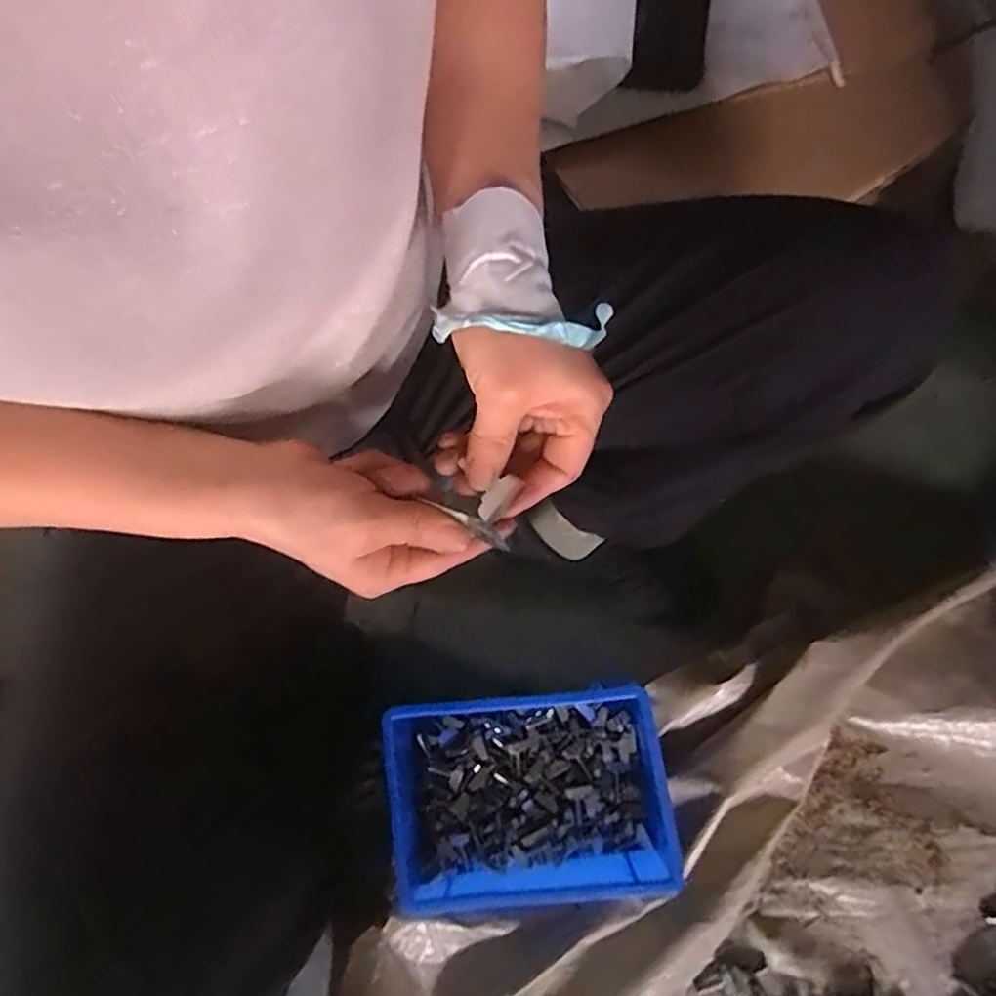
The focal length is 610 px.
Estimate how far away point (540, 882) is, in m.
0.537
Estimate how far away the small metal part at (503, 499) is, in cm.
29.8
